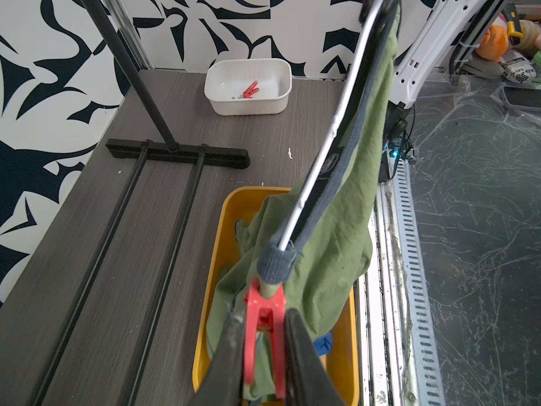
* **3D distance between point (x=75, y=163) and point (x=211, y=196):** 39.8 cm.
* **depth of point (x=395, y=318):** 43.6 cm.
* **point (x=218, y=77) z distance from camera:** 68.7 cm.
